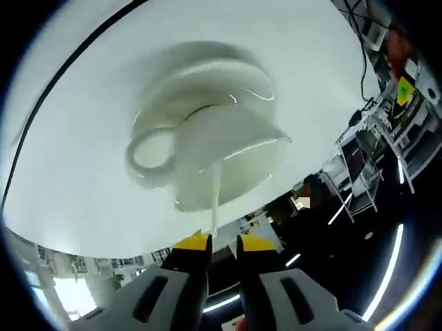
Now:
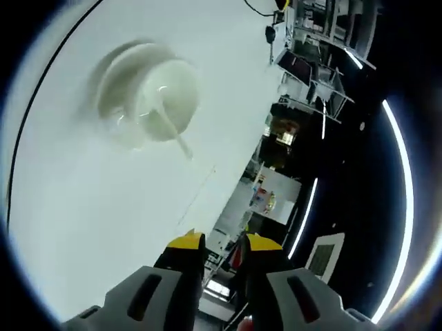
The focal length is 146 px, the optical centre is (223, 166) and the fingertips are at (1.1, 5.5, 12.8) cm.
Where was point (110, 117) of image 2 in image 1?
[148, 129]
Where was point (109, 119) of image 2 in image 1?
[145, 130]
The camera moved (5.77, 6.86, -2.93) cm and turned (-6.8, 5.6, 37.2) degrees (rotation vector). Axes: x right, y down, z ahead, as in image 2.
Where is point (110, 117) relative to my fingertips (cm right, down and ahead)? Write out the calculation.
In image 1: (148, 129)
Lens distortion: too large to triangulate
Depth ≈ 13.7 cm
Right of the camera ≈ -14.6 cm
Down from the camera ≈ -6.3 cm
Offset = (right, down, depth) - fingertips = (-14.6, -6.3, 13.7) - (1.1, 5.5, 12.8) = (-15.7, -11.8, 0.9) cm
Is that point where the fingertips would close? no
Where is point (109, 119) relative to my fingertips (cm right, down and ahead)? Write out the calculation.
In image 1: (145, 130)
Lens distortion: too large to triangulate
Depth ≈ 13.8 cm
Right of the camera ≈ -14.8 cm
Down from the camera ≈ -6.1 cm
Offset = (right, down, depth) - fingertips = (-14.8, -6.1, 13.8) - (1.1, 5.5, 12.8) = (-15.9, -11.6, 1.0) cm
Is that point where the fingertips would close? no
